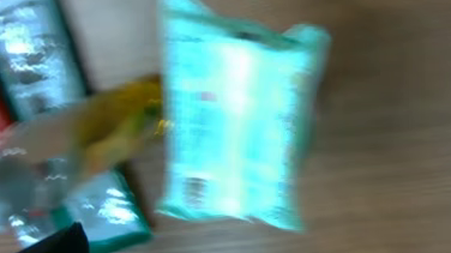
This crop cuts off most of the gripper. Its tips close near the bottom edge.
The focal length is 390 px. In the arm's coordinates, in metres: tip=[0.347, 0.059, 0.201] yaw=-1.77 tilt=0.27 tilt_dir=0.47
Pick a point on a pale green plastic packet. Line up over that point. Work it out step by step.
Pale green plastic packet: pixel (242, 68)
Going straight down, the gripper lands at: (323, 92)
Error right in the picture ~ -0.032 m
Error up in the picture ~ 0.031 m
Picture right, in the arm's axes = (cos(yaw), sin(yaw)) = (cos(-1.77), sin(-1.77)) = (-0.198, -0.980)
Picture up, in the arm's axes = (-sin(yaw), cos(yaw)) = (0.980, -0.198)
Move = error right * picture right + error up * picture up = -0.032 * (-0.198, -0.980) + 0.031 * (0.980, -0.198) = (0.037, 0.025) m
Goal = tip + move = (0.347, 0.059) + (0.037, 0.025) = (0.384, 0.084) m
Length of the move = sqrt(0.037**2 + 0.025**2) = 0.045 m
Lined up before moving (within 0.02 m)? 0.045 >= 0.02, so no
